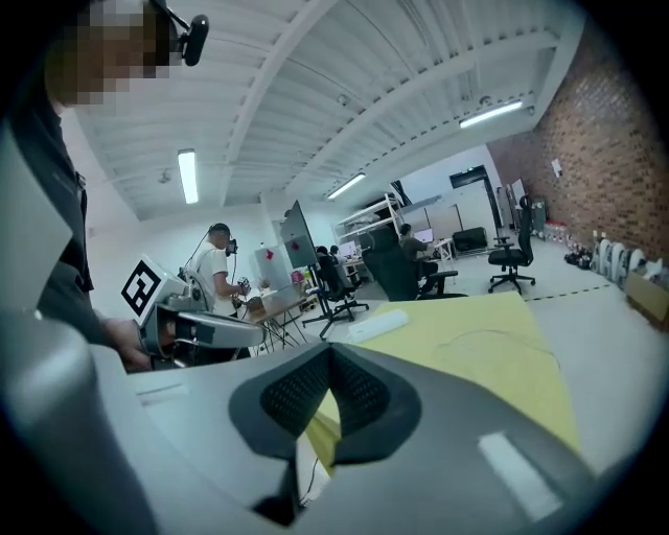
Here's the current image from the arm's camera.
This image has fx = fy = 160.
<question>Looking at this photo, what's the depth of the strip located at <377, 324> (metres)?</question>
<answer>0.54</answer>
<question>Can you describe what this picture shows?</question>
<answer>It is a wide-angle view from a gripper in a bright indoor workspace, with a yellow surface in front, people standing and sitting, office chairs, and a brick wall on the right.</answer>
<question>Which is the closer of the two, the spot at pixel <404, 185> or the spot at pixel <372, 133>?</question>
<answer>spot at pixel <372, 133></answer>
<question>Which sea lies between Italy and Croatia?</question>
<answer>The Adriatic Sea lies between Italy and Croatia.</answer>
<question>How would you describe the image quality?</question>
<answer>Bright, with fisheye distortion and dark corners</answer>
